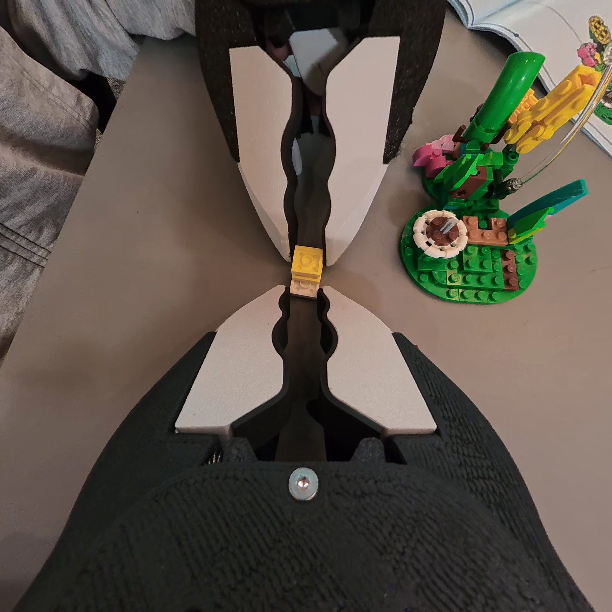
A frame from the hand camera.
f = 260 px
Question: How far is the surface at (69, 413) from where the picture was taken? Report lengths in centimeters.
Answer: Somewhere near 13.3 centimeters.

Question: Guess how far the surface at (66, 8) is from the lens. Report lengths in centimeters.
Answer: Looks like 18.4 centimeters.

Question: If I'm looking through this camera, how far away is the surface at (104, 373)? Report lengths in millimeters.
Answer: Estimated at 138 millimeters.

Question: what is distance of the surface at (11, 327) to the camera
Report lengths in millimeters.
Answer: Around 179 millimeters.

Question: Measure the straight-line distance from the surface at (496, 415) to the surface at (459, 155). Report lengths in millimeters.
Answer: I get 145 millimeters.

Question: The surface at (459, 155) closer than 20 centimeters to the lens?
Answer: Yes.

